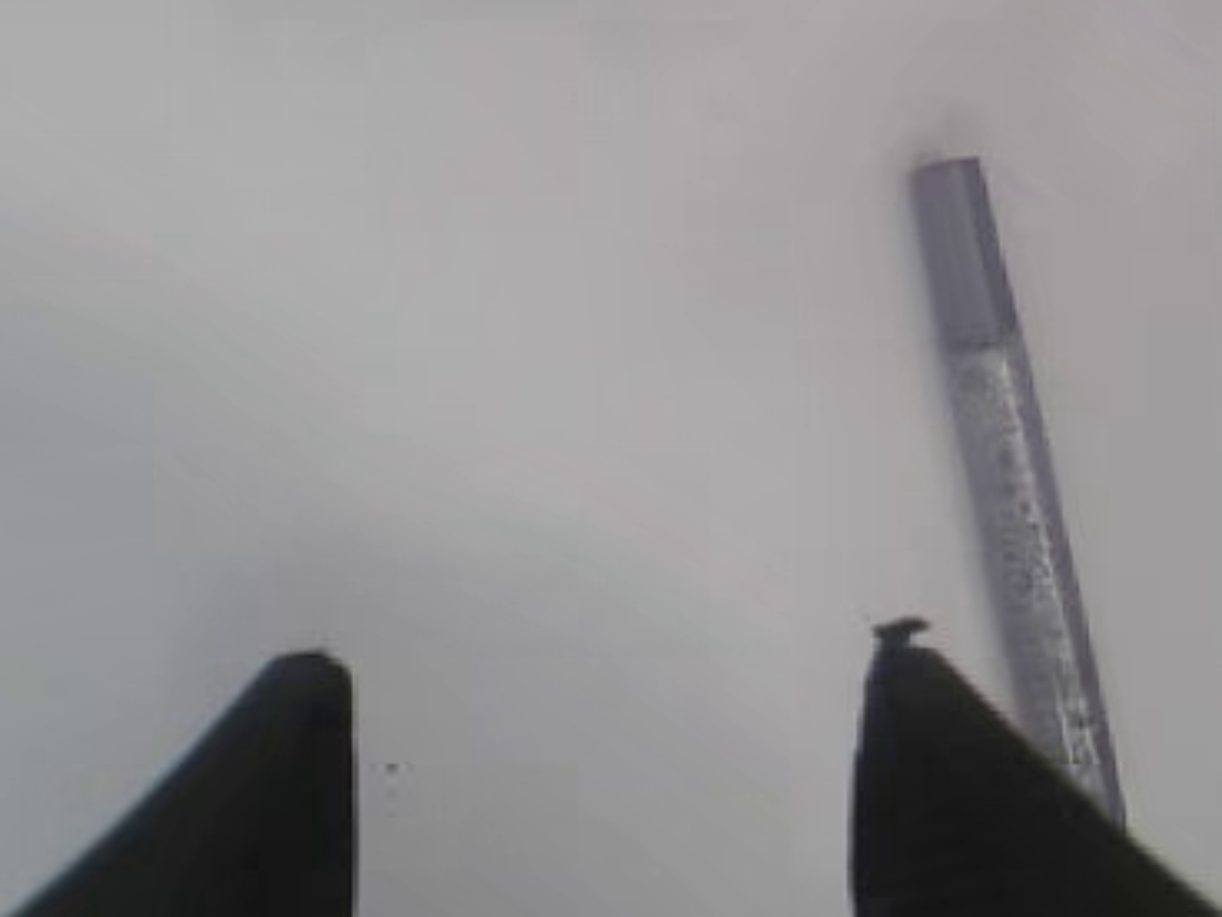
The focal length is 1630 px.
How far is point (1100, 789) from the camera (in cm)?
29.3
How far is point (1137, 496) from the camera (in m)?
0.306
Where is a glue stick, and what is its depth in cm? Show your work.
Position in the image: (1007, 473)
Edges: (970, 504), (1058, 485)
Span in pixels = √((1058 − 970)² + (504 − 485)²) = 90 px
True span ≈ 1.5 cm
Depth = focal length × true span / span in pixels = 1630 × 1.5 / 90 = 27.2 cm
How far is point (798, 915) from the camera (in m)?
0.288
